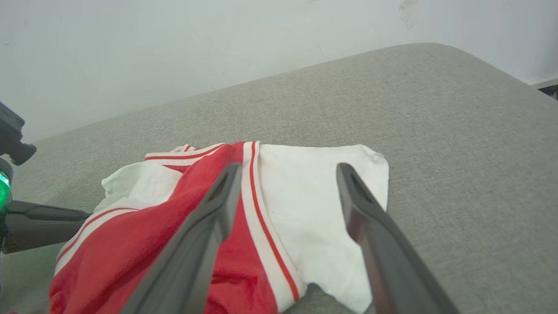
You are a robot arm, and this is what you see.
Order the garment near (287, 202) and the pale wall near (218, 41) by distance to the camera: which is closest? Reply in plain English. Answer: Of the garment near (287, 202) and the pale wall near (218, 41), the one in front from the camera's view is the garment.
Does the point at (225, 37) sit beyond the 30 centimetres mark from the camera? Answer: Yep.
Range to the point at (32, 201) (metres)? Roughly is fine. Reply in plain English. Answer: The point at (32, 201) sits 0.28 metres from the camera.
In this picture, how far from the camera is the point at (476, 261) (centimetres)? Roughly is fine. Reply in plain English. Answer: The depth of the point at (476, 261) is 14 centimetres.
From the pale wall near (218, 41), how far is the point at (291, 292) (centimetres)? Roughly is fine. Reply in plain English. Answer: The pale wall near (218, 41) and the point at (291, 292) are 52 centimetres apart.
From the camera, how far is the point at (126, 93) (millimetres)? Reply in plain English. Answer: In this image, the depth of the point at (126, 93) is roughly 574 millimetres.
